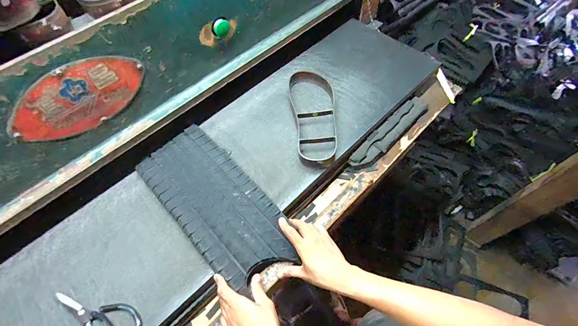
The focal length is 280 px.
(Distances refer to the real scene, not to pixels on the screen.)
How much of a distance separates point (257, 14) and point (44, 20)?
40.7cm

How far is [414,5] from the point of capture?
4.842ft

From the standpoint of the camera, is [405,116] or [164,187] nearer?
[164,187]

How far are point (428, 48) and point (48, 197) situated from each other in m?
1.70

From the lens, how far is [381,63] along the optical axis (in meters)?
0.81

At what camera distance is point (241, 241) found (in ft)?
1.85

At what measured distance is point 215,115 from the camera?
754 millimetres

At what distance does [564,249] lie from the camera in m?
1.25

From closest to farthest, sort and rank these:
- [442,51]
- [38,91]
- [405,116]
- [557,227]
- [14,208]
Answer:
[38,91] → [14,208] → [405,116] → [557,227] → [442,51]

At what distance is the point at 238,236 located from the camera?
56.7cm

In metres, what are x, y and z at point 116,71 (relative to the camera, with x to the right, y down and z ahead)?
(-0.325, -0.173, 0.531)

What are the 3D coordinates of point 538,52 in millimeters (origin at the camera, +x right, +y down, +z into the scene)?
(1281, -564, 1429)

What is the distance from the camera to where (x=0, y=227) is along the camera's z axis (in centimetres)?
53.1

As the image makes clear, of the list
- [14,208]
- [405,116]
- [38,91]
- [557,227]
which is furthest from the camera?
[557,227]

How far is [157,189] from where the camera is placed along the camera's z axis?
63.2 centimetres

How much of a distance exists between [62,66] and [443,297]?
71.1 centimetres

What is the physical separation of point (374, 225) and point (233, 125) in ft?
3.54

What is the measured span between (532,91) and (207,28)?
1546 mm

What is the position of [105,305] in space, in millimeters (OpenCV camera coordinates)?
(-342, 266, 524)

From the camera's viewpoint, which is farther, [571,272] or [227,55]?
[571,272]

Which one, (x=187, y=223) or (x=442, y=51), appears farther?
(x=442, y=51)

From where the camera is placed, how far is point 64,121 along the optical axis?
0.52 metres

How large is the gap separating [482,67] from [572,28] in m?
0.64
